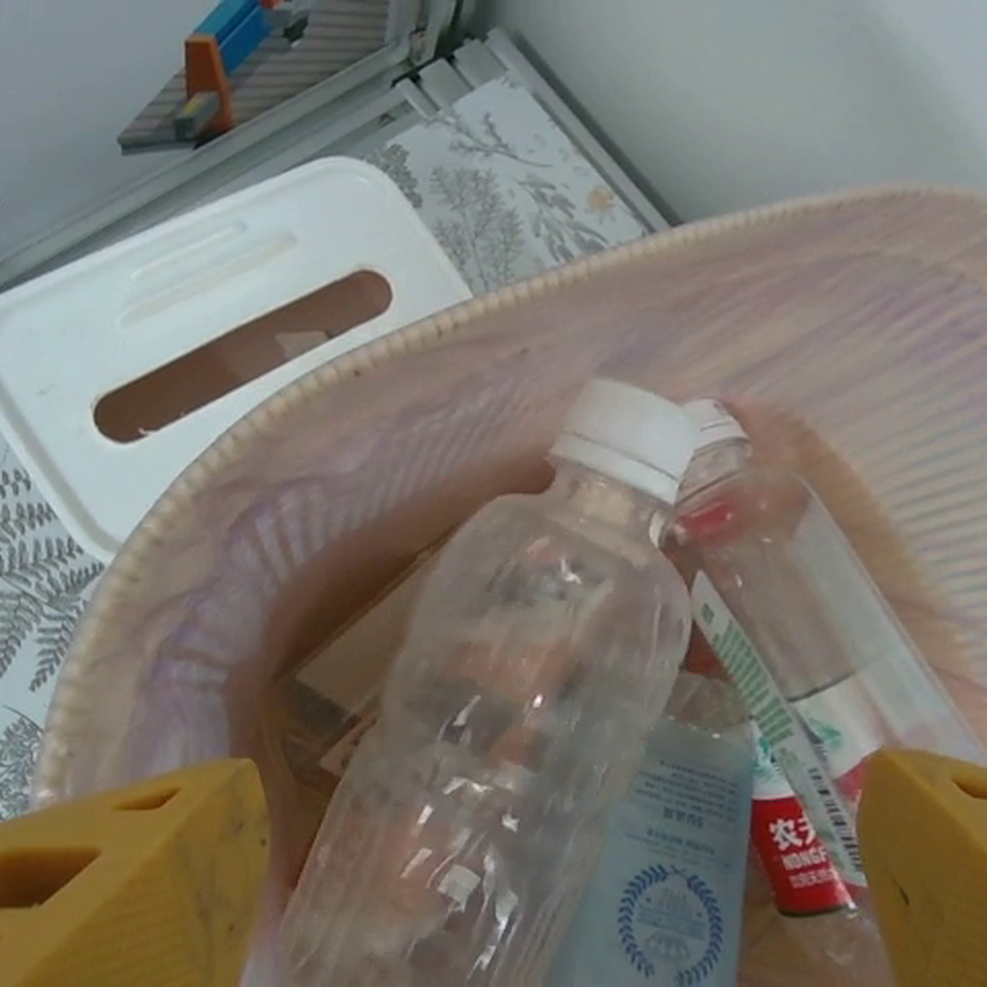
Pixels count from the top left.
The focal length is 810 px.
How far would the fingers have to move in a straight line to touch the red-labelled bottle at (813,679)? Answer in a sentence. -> Measured from the fingertips, the red-labelled bottle at (813,679) is 15.9 centimetres away.
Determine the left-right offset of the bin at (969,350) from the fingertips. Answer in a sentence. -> The off-center distance of the bin at (969,350) from the gripper centerline is 10.7 centimetres right.
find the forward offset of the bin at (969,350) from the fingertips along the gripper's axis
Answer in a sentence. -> Projected onto the approach axis, the distance from the fingertips to the bin at (969,350) comes to 13.8 centimetres.
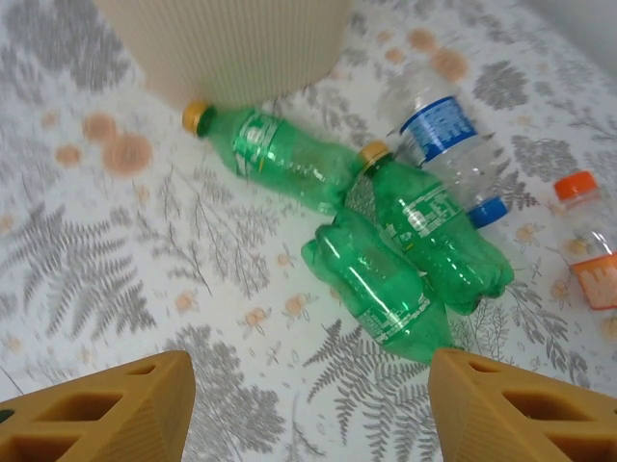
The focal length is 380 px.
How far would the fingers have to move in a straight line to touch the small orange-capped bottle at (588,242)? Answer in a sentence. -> Measured from the fingertips, the small orange-capped bottle at (588,242) is 36.8 centimetres away.
